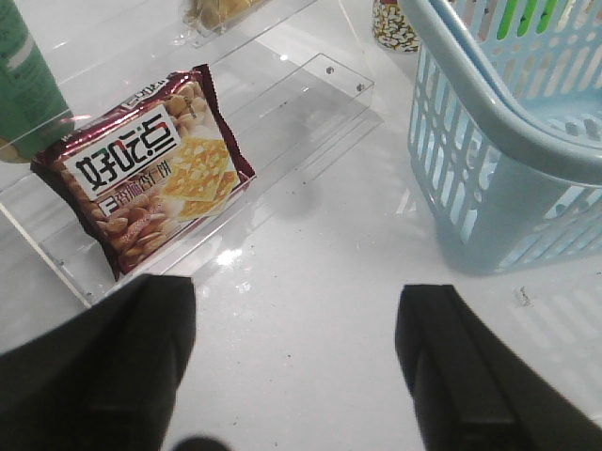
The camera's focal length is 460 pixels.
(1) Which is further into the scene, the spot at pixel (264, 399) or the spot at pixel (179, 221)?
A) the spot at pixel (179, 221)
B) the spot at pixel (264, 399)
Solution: A
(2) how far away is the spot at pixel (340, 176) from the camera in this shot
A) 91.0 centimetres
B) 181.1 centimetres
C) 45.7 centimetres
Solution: C
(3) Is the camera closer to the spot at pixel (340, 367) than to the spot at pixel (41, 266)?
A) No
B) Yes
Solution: B
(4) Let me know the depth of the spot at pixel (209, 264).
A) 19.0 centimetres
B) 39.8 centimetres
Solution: B
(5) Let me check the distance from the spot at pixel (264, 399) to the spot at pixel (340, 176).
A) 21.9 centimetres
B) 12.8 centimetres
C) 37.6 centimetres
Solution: A
